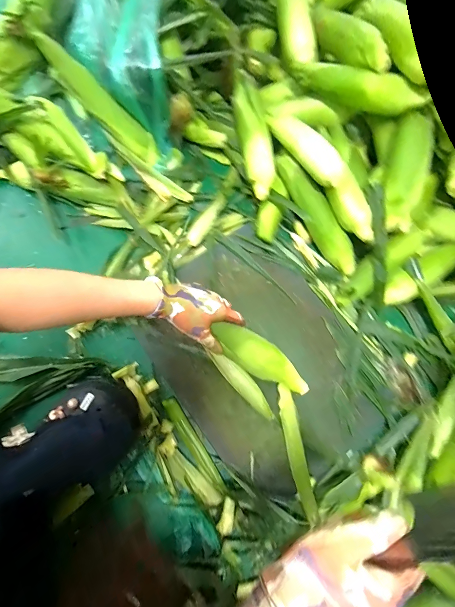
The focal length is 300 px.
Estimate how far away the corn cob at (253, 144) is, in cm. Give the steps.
Endpoints: (238, 70), (266, 199)
Physical span ≈ 25.1 cm
Span in pixels = √((266 − 238)² + (199 − 70)²) = 132 px
Depth = focal length × physical span / span in pixels = 300 × 25.1 / 132 = 57.0 cm
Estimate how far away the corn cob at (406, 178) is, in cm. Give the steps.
Endpoints: (419, 112), (395, 229)
Physical span ≈ 19.6 cm
Span in pixels = √((419 − 395)² + (229 − 112)²) = 119 px
Depth = focal length × physical span / span in pixels = 300 × 19.6 / 119 = 49.4 cm
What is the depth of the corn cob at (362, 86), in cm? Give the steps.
Endpoints: (295, 77), (430, 100)
Physical span ≈ 22.7 cm
Span in pixels = √((430 − 295)² + (100 − 77)²) = 137 px
Depth = focal length × physical span / span in pixels = 300 × 22.7 / 137 = 49.7 cm
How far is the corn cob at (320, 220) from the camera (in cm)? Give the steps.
Endpoints: (280, 154), (351, 274)
Physical span ≈ 25.5 cm
Span in pixels = √((351 − 280)² + (274 − 154)²) = 139 px
Depth = focal length × physical span / span in pixels = 300 × 25.5 / 139 = 55.0 cm
